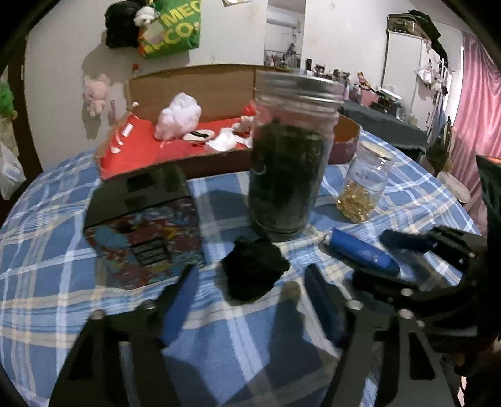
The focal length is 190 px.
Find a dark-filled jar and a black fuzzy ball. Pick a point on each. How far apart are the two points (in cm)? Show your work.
Dark-filled jar: at (286, 175), depth ≈ 11.8 cm
Black fuzzy ball: at (253, 270), depth ≈ 10.7 cm
Offset in the image plane ≈ 6.1 cm
Depth offset = 11.8 − 10.7 = 1.1 cm
Distance = √(offset in the image plane² + depth offset²) = √(6.1² + 1.1²) = 6.2 cm
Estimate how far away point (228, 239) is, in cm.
15.8
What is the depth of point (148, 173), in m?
0.11
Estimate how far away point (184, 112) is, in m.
0.29
